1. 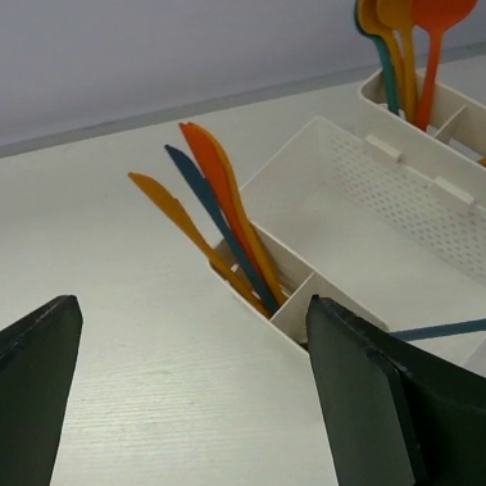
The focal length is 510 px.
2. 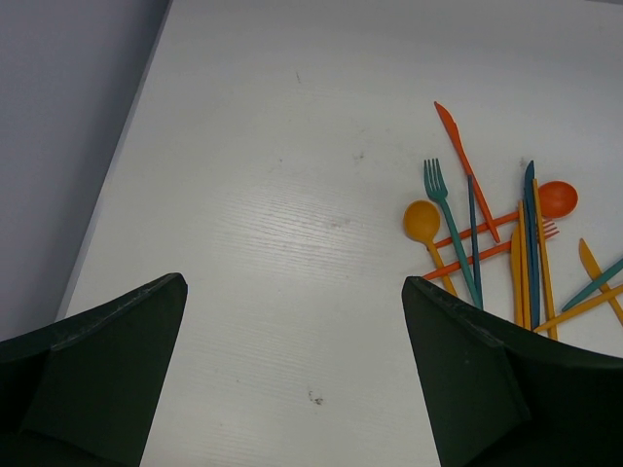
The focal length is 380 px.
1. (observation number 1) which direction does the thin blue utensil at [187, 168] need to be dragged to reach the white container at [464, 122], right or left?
right
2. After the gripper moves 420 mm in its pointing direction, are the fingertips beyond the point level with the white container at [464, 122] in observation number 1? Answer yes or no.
yes
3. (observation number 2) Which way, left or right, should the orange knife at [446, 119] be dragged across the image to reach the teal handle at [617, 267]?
right
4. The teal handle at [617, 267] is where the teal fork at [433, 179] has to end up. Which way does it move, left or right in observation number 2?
right
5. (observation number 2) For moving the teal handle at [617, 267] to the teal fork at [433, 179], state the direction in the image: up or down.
up
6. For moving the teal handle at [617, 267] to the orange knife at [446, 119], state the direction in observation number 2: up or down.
up
